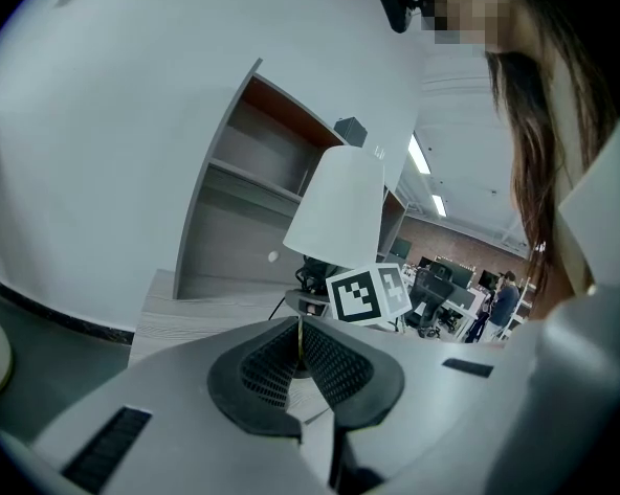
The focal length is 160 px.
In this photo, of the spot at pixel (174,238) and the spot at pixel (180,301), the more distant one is the spot at pixel (174,238).
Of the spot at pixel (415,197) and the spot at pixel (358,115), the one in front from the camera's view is the spot at pixel (358,115).
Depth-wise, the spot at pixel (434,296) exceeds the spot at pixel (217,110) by 55 inches.
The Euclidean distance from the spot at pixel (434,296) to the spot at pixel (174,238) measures 97 inches.
